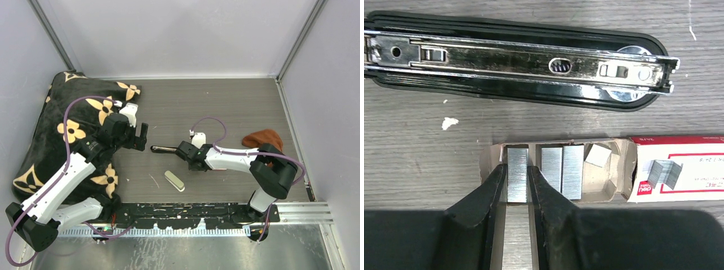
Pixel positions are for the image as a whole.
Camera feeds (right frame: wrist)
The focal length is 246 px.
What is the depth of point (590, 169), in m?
0.154
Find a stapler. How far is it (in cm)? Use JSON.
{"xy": [512, 58], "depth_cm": 10.6}
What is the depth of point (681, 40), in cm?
13.1
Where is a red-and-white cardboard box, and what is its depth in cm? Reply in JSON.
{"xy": [677, 177], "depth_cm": 14.3}
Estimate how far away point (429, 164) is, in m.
0.151
